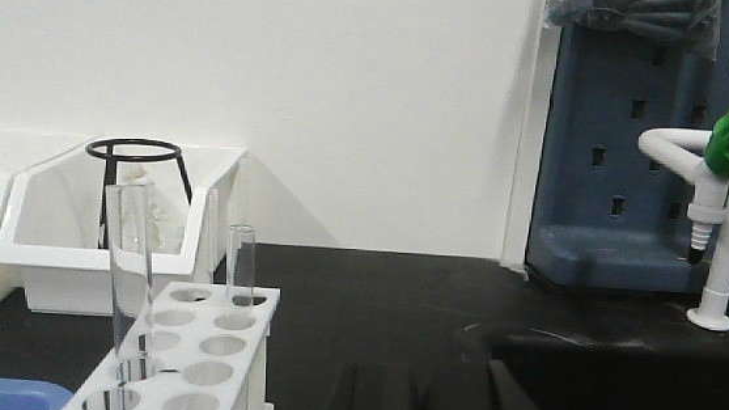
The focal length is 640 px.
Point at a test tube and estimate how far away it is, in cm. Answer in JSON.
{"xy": [126, 199], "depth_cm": 28.9}
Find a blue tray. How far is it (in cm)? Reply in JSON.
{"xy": [30, 402], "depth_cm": 38.9}
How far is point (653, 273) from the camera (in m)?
0.689
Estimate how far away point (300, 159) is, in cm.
74.2
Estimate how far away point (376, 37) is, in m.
0.705
